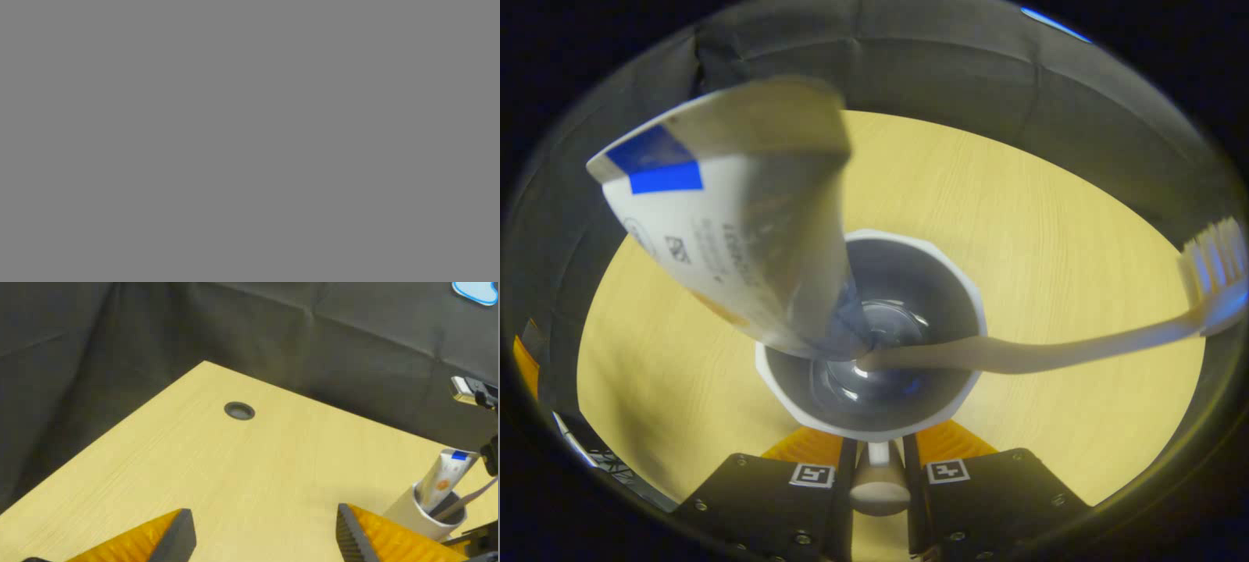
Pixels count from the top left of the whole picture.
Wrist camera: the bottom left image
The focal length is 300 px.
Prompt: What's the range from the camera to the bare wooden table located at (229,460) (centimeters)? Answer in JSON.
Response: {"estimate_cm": 46.8}

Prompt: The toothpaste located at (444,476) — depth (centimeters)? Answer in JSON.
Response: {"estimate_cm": 26.3}

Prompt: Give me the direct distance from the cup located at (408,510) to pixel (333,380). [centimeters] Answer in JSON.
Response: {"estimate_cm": 50.2}

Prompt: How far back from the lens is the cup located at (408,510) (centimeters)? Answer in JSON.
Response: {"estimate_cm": 29.3}

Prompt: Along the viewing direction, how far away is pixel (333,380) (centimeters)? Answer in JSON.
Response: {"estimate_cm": 73.0}

